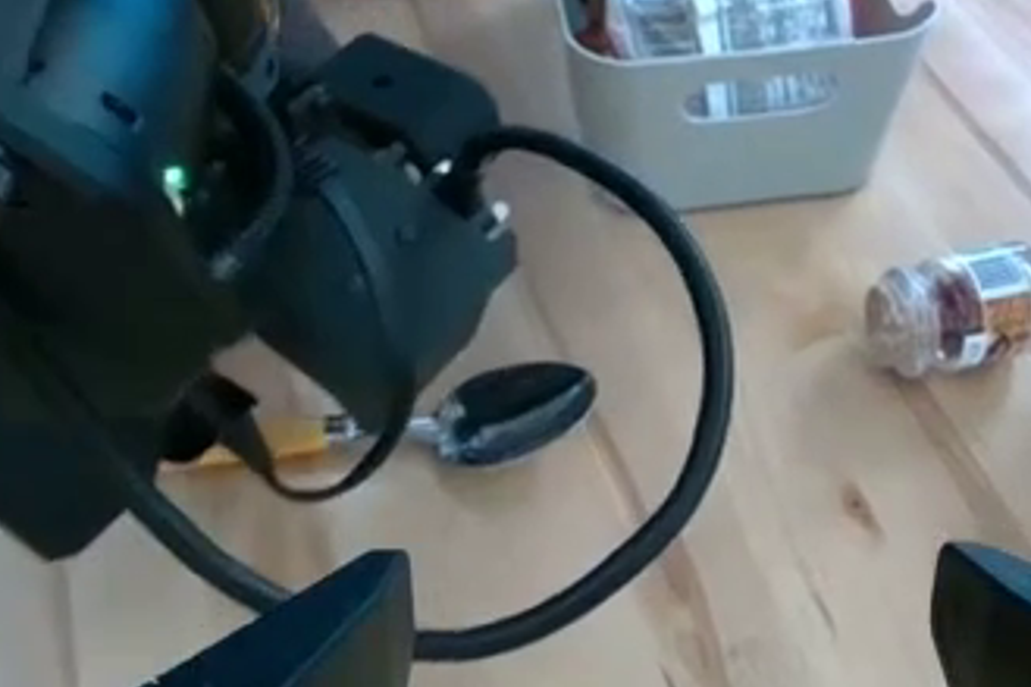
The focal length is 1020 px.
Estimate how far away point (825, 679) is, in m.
0.315
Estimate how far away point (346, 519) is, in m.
0.350
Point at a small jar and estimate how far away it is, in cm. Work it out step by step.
Pixel: (957, 308)
Opposite edges: (944, 255), (970, 368)
Size in pixels = sqrt((970 - 944)^2 + (368 - 255)^2) = 116 px
Physical size: about 4.1 cm
Depth = focal length * physical size / size in pixels = 1020 * 4.1 / 116 = 36.1 cm
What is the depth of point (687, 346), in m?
0.388
